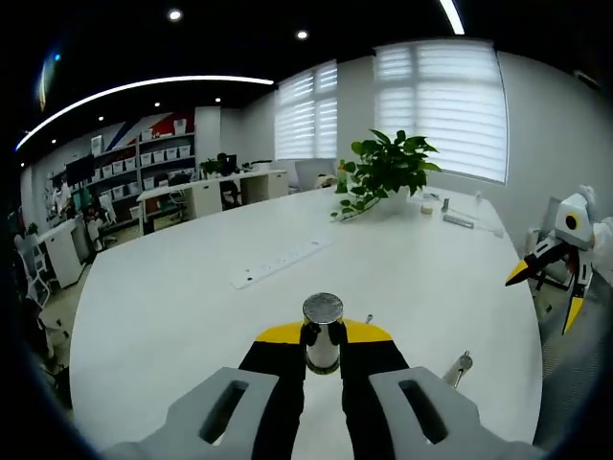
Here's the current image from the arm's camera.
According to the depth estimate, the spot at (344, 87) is 247.4 centimetres from the camera.
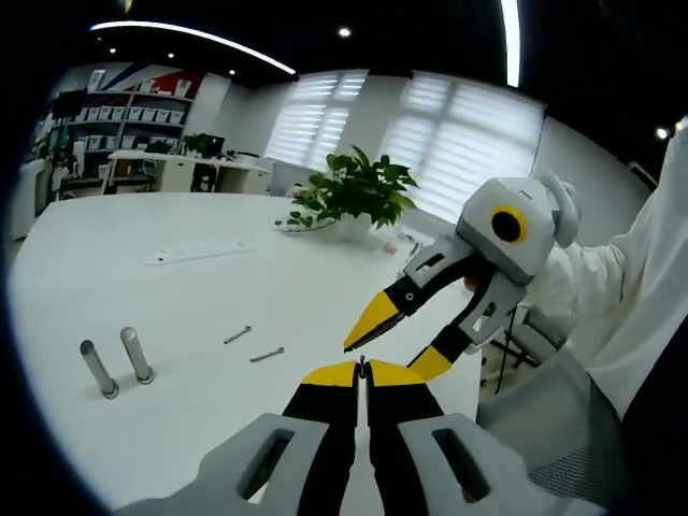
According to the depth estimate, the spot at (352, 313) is 42.6 centimetres from the camera.
